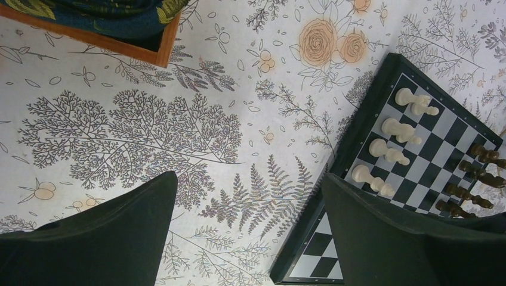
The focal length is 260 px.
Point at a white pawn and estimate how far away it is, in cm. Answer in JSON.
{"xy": [378, 149], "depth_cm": 26.9}
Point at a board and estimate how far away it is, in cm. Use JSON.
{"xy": [450, 130], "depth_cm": 31.8}
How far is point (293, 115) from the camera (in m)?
0.241
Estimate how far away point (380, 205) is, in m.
0.095
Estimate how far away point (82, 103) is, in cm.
17.3
